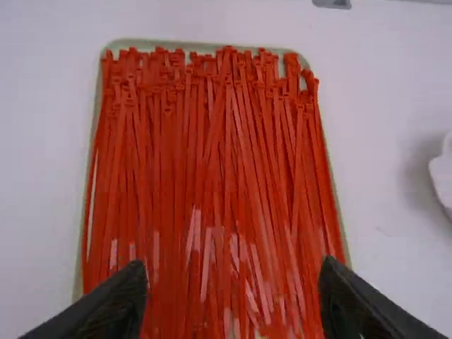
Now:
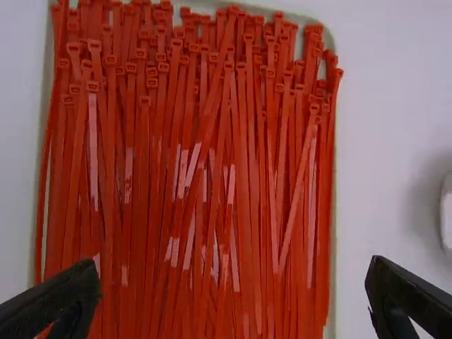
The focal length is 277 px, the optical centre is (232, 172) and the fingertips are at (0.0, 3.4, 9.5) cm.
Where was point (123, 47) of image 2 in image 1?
[150, 80]
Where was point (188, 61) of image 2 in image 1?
[198, 82]
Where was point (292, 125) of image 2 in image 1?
[284, 121]
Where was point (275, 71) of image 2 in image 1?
[264, 84]
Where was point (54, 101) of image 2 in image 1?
[101, 115]
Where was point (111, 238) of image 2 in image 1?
[144, 212]
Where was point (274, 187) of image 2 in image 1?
[277, 167]
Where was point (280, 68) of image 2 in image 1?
[268, 82]
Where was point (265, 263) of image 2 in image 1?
[278, 231]
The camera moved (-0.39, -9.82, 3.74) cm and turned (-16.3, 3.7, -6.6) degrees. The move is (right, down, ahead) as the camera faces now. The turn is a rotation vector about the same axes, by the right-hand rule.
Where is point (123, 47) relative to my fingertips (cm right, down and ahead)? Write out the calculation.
Same point in image 1: (150, 80)
Lens distortion: small
Corrected for the turn = (150, 80) rotated by (16.3, -3.7, 6.6) degrees = (133, -35)
Parallax in y = -35 − 47 = -82 px
Pixels from centre = -35 − 172 = -207 px
Depth = (focal length × move down − pixels from centre × move ahead) ÷ parallax = (277 × (-9.82) − (-207) × 3.74) ÷ (-82) = (-2720.14 − (-774.18)) ÷ (-82) = -1945.96 ÷ (-82) = 23.7 cm
Right of the camera = (x − centre x) × depth ÷ focal length = (123 − 232) × 23.7 ÷ 277 = -9.3 cm
Down from the camera = (y − centre y) × depth ÷ focal length = (47 − 172) × 23.7 ÷ 277 = -10.7 cm
Offset = (right, down, depth) − fingertips = (-9.3, -10.7, 23.7) − (0.0, 3.4, 9.5) = (-9.3, -14.1, 14.2) cm
Is that point where the fingertips would close? no
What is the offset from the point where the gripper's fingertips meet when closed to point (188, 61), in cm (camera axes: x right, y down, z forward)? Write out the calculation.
Same point in image 1: (198, 82)
Lens distortion: small
Corrected for the turn = (198, 82) rotated by (16.3, -3.7, 6.6) degrees = (190, -24)
Parallax in y = -24 − 61 = -85 px
Pixels from centre = -24 − 172 = -196 px
Depth = (focal length × move down − pixels from centre × move ahead) ÷ parallax = (277 × (-9.82) − (-196) × 3.74) ÷ (-85) = (-2720.14 − (-733.04)) ÷ (-85) = -1987.1 ÷ (-85) = 23.4 cm
Right of the camera = (x − centre x) × depth ÷ focal length = (188 − 232) × 23.4 ÷ 277 = -3.7 cm
Down from the camera = (y − centre y) × depth ÷ focal length = (61 − 172) × 23.4 ÷ 277 = -9.4 cm
Offset = (right, down, depth) − fingertips = (-3.7, -9.4, 23.4) − (0.0, 3.4, 9.5) = (-3.7, -12.8, 13.9) cm
Is that point where the fingertips would close? no
